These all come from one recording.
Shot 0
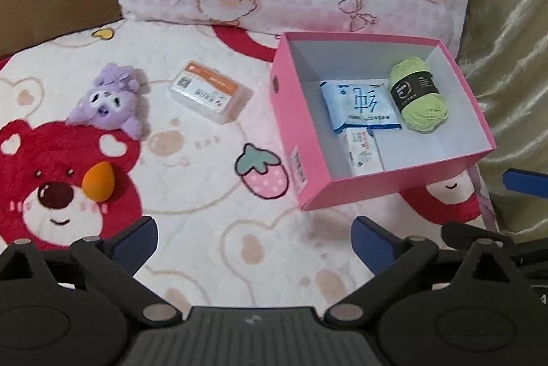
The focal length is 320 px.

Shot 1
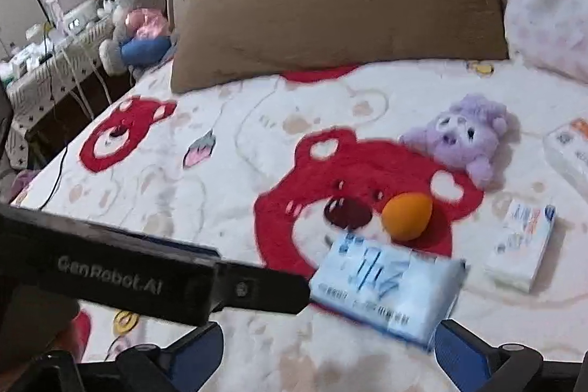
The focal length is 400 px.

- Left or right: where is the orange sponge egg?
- Right.
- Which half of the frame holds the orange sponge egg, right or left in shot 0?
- Left.
